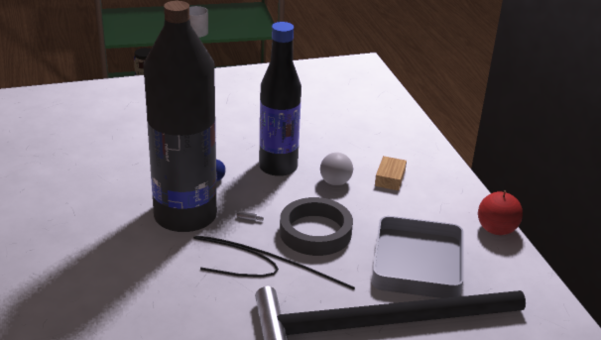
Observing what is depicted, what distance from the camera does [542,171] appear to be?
5.355 feet

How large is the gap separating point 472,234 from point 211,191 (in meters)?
0.368

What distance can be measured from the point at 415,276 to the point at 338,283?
0.102 m

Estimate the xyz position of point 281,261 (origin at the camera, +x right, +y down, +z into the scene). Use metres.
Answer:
(-0.025, 0.120, 1.135)

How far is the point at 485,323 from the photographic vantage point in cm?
105.1

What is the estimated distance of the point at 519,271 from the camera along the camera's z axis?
113.7 cm

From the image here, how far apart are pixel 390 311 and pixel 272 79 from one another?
38.3 centimetres

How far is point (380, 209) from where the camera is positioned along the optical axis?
4.063ft

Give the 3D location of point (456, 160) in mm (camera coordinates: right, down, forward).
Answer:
(248, -16, 1356)

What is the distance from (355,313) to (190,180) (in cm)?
28.4

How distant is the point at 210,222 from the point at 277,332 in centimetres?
25.4

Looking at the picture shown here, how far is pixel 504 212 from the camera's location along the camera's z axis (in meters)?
1.164

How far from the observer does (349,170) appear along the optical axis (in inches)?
49.59

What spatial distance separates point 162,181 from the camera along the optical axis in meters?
1.139

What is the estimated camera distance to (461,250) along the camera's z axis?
1.133 m

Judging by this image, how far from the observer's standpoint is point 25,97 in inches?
57.43

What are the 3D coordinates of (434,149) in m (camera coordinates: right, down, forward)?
(0.217, -0.034, 1.380)
